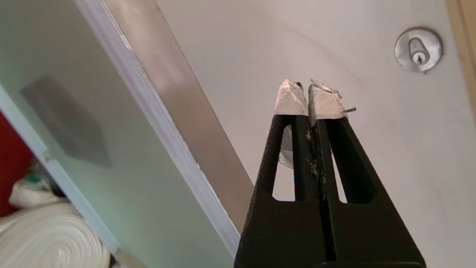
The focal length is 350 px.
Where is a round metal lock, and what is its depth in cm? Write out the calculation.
Location: (419, 43)
Opposite edges: (395, 50), (442, 50)
Apparent span = 442 − 395 = 47 px
Actual span ≈ 4.6 cm
Depth = focal length × actual span ÷ apparent span = 350 × 4.6 ÷ 47 = 34.3 cm
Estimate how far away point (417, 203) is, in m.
0.455
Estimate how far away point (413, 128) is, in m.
0.409
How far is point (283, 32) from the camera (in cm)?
42.1
